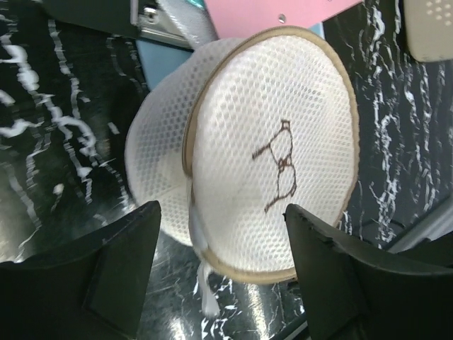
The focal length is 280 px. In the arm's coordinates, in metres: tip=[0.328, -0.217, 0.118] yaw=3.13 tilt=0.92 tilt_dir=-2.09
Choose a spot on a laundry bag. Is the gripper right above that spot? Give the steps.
Laundry bag: at (277, 149)
Going straight down, the gripper lands at: (220, 206)
Offset right in the image ≈ 0.039 m
Offset up in the image ≈ 0.031 m
Image right, in the arm's axes = (cos(yaw), sin(yaw)) = (cos(3.13), sin(3.13)) = (-1.000, 0.012)
Image up, in the arm's axes = (-sin(yaw), cos(yaw)) = (-0.012, -1.000)
Move = offset right × image right + offset up × image up = 0.039 × (-1.000, 0.012) + 0.031 × (-0.012, -1.000) = (-0.039, -0.031) m
New position = tip + move = (0.328, -0.217) + (-0.039, -0.031) = (0.289, -0.248) m
Distance to move = √((-0.039)² + (-0.031)²) = 0.050 m
Lined up (within 0.02 m)? 0.050 ≥ 0.02, so no
